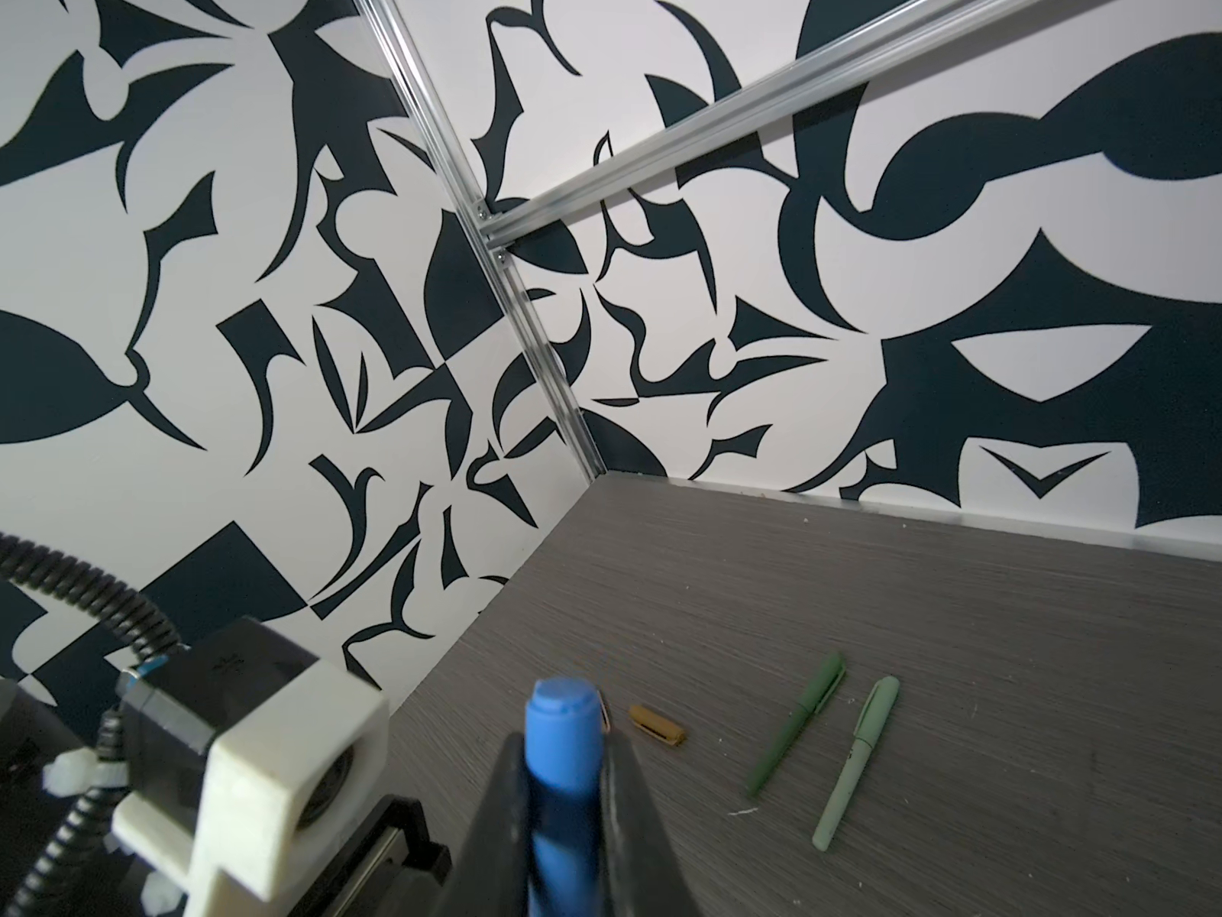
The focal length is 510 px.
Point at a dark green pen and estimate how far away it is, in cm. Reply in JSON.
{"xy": [796, 734], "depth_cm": 42.4}
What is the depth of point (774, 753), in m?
0.41
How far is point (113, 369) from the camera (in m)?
0.51
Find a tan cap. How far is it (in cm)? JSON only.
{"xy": [655, 724], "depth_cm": 47.7}
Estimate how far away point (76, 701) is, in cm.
51.4
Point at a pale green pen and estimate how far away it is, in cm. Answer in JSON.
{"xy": [855, 763], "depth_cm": 38.2}
